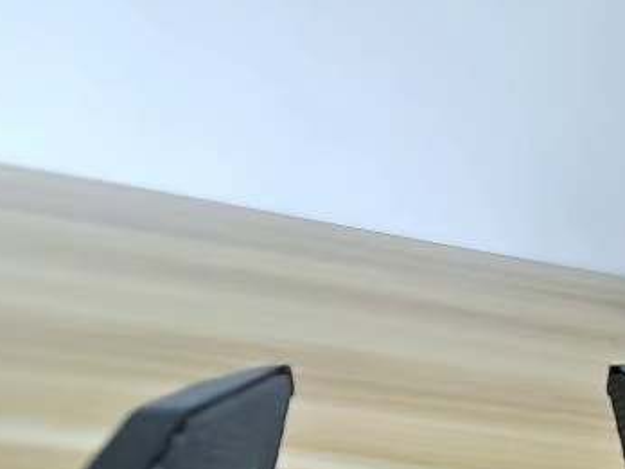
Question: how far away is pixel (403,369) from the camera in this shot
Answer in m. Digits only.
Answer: 0.348

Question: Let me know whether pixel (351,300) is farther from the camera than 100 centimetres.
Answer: Nope

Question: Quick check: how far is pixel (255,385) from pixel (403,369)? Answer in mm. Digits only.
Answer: 278

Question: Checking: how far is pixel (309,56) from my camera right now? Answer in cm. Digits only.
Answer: 62.7

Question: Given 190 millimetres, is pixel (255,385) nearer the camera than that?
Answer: Yep

